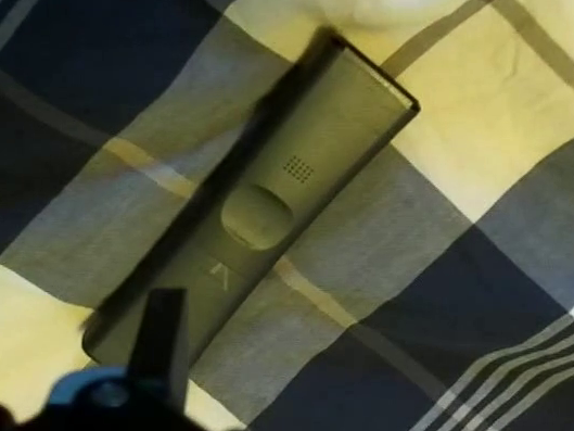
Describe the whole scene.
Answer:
A long, dark device with a round dip and a small grid of holes lies diagonally on checked cloth in dark blue, grey and pale yellow. A dark gripper finger reaches in from the lower left, over the lower end of the device. The light has a yellowish tint and the picture is a little blurry.
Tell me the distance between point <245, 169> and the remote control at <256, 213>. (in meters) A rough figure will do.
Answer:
Estimated: 0.02 m.
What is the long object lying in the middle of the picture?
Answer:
It looks like a remote control, lying face down.
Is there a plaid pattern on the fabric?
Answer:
Yes, it is plaid.
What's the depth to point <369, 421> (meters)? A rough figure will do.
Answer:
0.39 m or so.
